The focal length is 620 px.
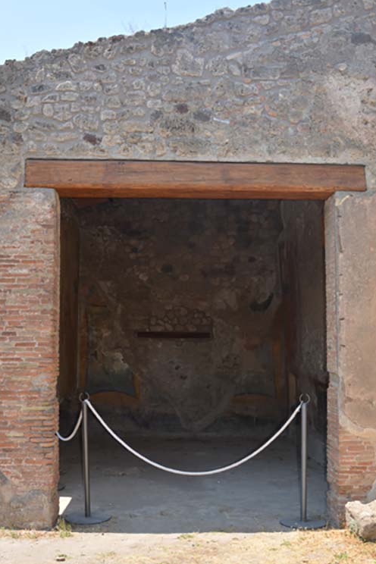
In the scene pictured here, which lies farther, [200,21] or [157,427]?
[157,427]

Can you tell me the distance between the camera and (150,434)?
11206 millimetres

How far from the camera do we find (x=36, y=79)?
594 centimetres

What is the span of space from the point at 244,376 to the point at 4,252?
6.54 meters

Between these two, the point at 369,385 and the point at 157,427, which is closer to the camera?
the point at 369,385

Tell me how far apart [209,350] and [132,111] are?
6.28 metres

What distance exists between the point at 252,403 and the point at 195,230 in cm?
333

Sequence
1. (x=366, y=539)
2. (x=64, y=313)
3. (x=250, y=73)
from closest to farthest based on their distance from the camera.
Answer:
1. (x=366, y=539)
2. (x=250, y=73)
3. (x=64, y=313)

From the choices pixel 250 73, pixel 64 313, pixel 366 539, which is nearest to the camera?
pixel 366 539

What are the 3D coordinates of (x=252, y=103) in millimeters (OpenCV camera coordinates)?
(605, -1664, 5932)

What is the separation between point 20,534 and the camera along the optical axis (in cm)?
536

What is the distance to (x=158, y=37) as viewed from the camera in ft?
19.7

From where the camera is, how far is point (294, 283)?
10348 millimetres

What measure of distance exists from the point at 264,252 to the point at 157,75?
5.90 m

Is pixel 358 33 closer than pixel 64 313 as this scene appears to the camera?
Yes

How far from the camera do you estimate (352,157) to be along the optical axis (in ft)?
19.3

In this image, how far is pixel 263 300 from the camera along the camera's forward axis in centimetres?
1137

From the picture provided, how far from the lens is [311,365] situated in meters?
9.38

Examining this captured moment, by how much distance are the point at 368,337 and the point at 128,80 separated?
3267mm

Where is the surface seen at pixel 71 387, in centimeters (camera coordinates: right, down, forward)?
(-200, 182, 1063)

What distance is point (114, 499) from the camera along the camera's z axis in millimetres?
6812

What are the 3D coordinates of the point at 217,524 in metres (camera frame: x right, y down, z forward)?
(0.28, 2.33, 5.87)

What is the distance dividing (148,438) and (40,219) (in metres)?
6.19
